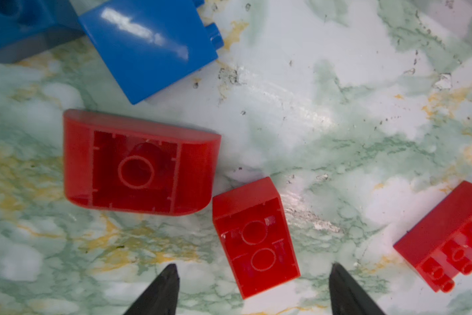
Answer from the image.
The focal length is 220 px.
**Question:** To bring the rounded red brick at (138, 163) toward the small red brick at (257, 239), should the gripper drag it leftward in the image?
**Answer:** No.

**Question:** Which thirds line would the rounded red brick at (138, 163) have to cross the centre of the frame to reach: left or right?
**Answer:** Right.

